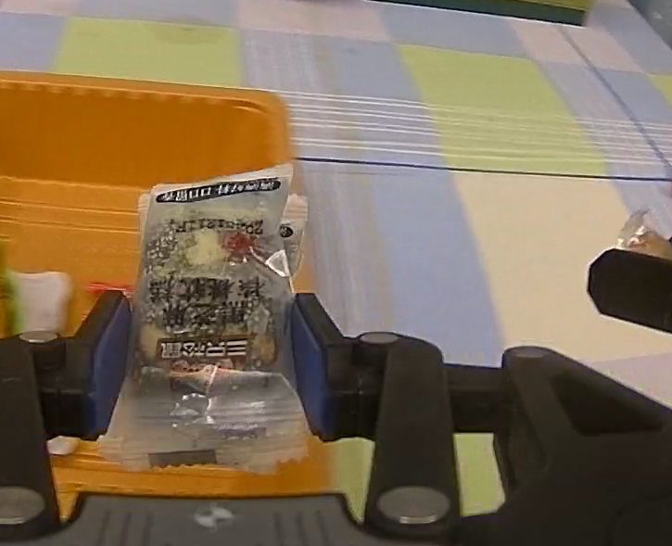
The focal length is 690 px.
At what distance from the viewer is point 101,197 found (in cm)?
41.2

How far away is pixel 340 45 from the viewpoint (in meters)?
0.593

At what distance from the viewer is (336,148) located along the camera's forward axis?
0.494m

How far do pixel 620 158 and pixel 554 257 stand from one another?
161 millimetres

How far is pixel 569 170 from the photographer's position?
0.536m

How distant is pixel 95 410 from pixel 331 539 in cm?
5.1

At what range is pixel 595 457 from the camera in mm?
73

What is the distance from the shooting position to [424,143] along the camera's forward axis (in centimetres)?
52.1

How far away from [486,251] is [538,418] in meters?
0.379

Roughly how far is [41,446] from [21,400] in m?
0.012

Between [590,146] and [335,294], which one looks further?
[590,146]

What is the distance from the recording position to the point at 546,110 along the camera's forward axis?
23.21 inches

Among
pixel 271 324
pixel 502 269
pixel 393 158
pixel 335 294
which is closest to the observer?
pixel 271 324

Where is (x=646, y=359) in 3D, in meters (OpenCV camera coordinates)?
(0.201, 0.062, 0.415)

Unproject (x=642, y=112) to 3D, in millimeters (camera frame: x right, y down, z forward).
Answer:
(308, -142, 625)

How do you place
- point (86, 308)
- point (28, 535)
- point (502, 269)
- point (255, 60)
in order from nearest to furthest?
1. point (28, 535)
2. point (86, 308)
3. point (502, 269)
4. point (255, 60)

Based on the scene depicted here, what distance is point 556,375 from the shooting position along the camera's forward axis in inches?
3.80

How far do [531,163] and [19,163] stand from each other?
377 mm

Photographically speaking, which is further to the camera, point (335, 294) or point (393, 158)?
point (393, 158)

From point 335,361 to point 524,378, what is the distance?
3.0cm

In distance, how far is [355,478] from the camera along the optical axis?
12.84 inches

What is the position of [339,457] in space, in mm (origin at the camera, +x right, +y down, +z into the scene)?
(4, 91, 334)

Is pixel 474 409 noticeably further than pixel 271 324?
No
